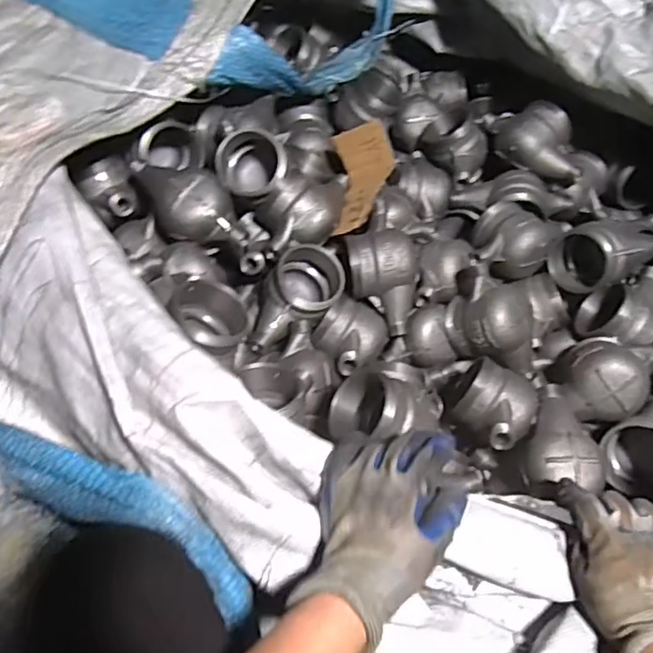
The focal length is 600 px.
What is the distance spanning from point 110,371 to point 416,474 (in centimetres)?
25.1

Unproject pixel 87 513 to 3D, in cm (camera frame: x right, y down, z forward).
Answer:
(-18.5, 14.6, 47.0)

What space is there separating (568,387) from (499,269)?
0.183 m

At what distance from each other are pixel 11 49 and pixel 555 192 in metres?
0.691

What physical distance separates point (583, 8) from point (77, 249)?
27.07 inches

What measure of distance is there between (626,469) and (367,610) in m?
0.424

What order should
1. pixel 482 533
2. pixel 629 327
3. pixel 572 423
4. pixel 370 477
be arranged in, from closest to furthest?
pixel 370 477
pixel 482 533
pixel 572 423
pixel 629 327

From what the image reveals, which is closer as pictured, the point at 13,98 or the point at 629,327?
the point at 13,98

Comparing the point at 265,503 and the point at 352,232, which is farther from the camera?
the point at 352,232

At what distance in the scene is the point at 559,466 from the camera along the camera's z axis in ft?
1.936

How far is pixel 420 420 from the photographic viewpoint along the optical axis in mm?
547

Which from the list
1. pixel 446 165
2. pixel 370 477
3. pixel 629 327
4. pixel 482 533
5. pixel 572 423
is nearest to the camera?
pixel 370 477

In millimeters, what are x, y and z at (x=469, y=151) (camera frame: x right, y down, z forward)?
(204, -250, 865)

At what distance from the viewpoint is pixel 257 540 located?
0.466 m

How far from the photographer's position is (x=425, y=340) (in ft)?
2.372

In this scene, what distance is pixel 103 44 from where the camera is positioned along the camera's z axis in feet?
2.266

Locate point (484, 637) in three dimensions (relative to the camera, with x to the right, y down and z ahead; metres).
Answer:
(0.132, 0.258, 0.496)

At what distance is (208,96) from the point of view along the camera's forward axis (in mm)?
720

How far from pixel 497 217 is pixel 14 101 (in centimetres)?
55.6

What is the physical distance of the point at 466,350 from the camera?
71.6cm

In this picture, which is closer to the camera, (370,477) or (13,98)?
(370,477)

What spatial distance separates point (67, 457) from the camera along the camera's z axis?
1.566 feet

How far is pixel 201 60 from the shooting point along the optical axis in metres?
0.699
